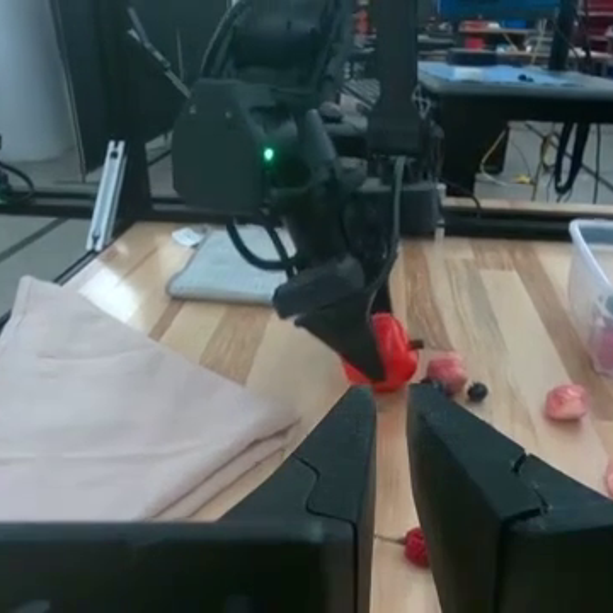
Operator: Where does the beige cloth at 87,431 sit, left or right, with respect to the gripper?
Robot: left
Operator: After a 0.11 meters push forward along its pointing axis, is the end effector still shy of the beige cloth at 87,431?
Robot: yes
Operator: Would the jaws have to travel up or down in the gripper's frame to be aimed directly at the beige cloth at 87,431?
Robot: down
